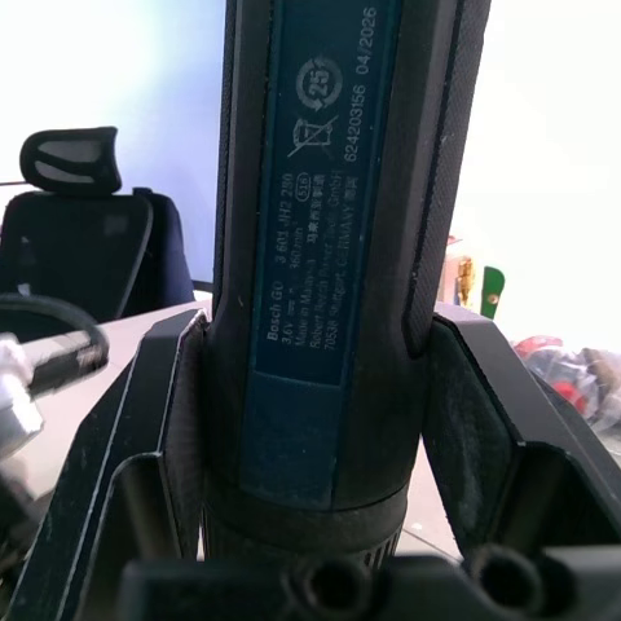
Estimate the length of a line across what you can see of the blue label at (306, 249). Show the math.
Physical size ~ 1.4 cm
Edges: (261, 245), (364, 255)
Size in pixels = sqrt((364 - 261)**2 + (255 - 245)**2) = 103 px
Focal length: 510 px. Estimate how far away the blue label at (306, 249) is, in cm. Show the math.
Depth = focal length * physical size / size in pixels = 510 * 1.4 / 103 = 6.9 cm
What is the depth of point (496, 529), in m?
0.06
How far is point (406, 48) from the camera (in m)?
0.06
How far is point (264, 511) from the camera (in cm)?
8.4
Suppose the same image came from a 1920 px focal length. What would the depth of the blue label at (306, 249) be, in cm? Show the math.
Depth = focal length * physical size / size in pixels = 1920 * 1.4 / 103 = 26.1 cm
